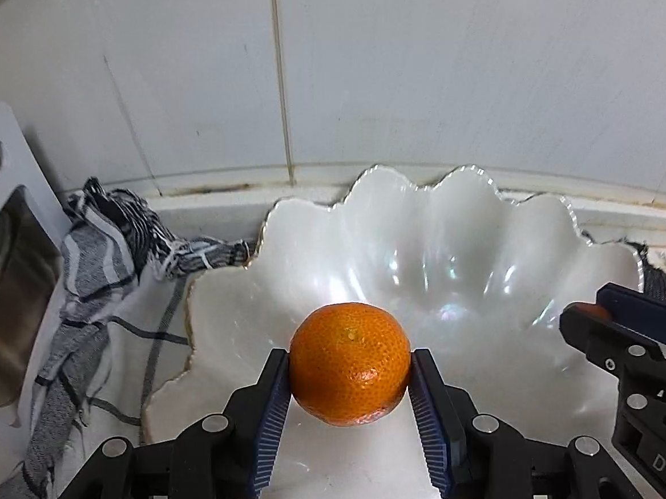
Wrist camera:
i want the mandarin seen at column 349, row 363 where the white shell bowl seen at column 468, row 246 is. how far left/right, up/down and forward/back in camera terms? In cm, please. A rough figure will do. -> right: 8cm, up: 4cm and forward: 12cm
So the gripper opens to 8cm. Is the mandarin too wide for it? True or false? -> false
